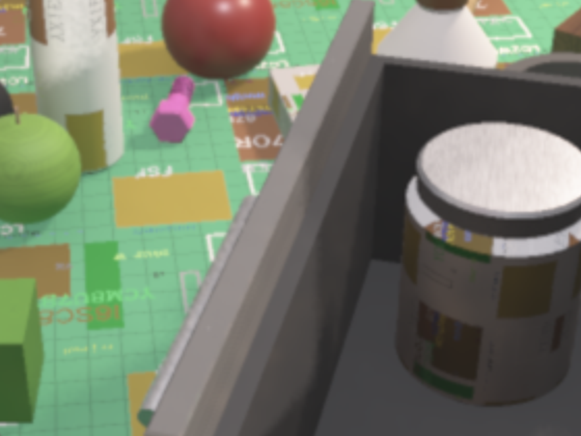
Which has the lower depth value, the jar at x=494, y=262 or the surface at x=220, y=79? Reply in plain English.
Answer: the jar at x=494, y=262
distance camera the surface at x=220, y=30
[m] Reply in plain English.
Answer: Roughly 0.881 m.
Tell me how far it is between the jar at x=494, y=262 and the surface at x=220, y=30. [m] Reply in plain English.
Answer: Around 0.361 m.
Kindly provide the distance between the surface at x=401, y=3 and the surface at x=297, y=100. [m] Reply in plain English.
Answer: 0.230 m
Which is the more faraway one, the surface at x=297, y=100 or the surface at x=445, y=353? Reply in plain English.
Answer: the surface at x=297, y=100
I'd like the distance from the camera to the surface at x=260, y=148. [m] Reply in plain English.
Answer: About 0.853 m from the camera.
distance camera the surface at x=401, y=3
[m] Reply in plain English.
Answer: The camera is 1.042 m from the surface at x=401, y=3.
